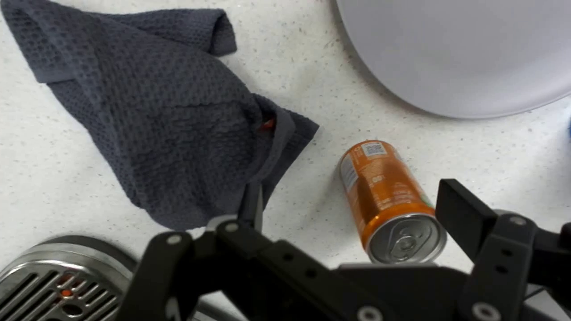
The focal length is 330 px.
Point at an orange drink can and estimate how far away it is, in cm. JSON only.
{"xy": [383, 192], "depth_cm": 23.1}
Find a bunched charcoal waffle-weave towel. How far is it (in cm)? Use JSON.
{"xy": [165, 116], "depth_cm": 19.8}
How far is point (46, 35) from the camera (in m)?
0.18
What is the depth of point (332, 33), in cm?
24.9
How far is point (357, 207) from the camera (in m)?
0.24
